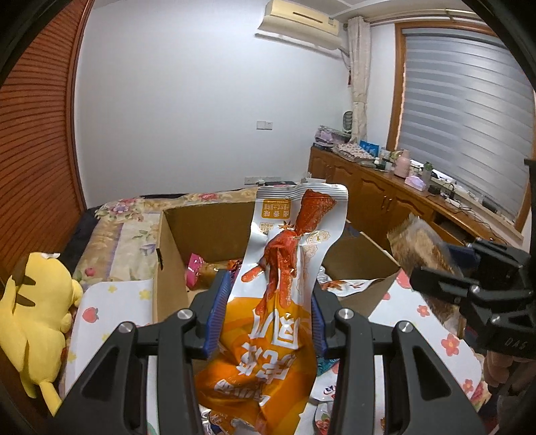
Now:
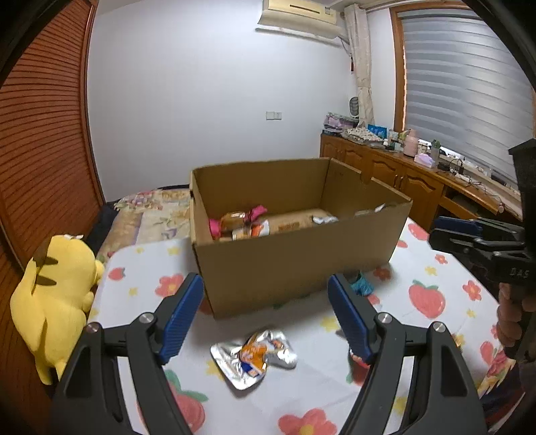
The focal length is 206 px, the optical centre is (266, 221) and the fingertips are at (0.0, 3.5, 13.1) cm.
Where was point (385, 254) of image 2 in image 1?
[366, 310]
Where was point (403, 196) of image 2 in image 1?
[394, 261]
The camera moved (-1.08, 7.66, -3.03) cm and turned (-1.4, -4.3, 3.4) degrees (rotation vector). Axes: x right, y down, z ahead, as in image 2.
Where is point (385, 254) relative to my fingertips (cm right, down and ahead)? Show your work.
Match in image 1: (366, 310)
Lens distortion: too large to triangulate
Depth ≈ 29.2 cm
Right of the camera ≈ 19.3 cm
Down from the camera ≈ 5.3 cm
From the fingertips = (right, down, depth) - fingertips = (19.3, 5.3, 29.2) - (0.0, 3.5, 13.1) = (19.3, 1.8, 16.1) cm
Is that point where the fingertips would close? no
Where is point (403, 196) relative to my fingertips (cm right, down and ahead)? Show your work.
Match in image 1: (394, 261)
Lens distortion: too large to triangulate
Depth ≈ 26.7 cm
Right of the camera ≈ 21.4 cm
Down from the camera ≈ -3.8 cm
From the fingertips = (right, down, depth) - fingertips = (21.4, -3.8, 26.7) - (0.0, 3.5, 13.1) = (21.4, -7.3, 13.6) cm
Is that point where the fingertips would close? no
